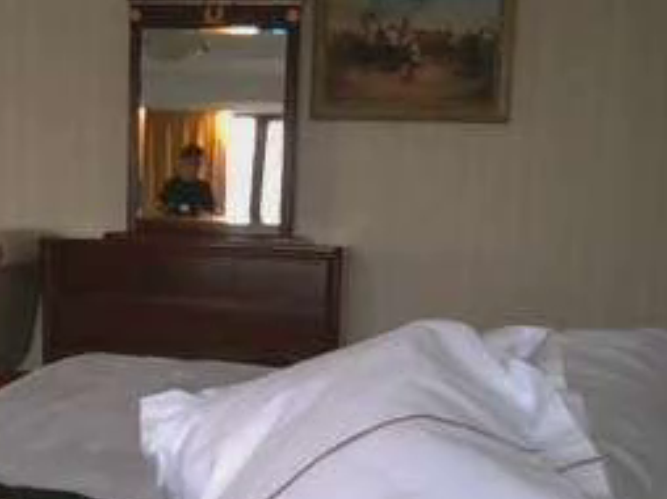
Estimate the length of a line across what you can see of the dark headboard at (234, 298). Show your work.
Real span ~ 113.5 cm
Edge pixels: (42, 293), (341, 301)
Span in pixels = sqrt((341 - 42)**2 + (301 - 293)**2) = 299 px
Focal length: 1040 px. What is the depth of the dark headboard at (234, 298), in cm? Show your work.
Depth = focal length * real span / span in pixels = 1040 * 113.5 / 299 = 394.8 cm
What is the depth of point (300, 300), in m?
3.810
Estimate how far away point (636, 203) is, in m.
4.016
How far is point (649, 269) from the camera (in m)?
4.042
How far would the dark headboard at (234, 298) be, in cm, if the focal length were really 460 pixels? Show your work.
Depth = focal length * real span / span in pixels = 460 * 113.5 / 299 = 174.6 cm
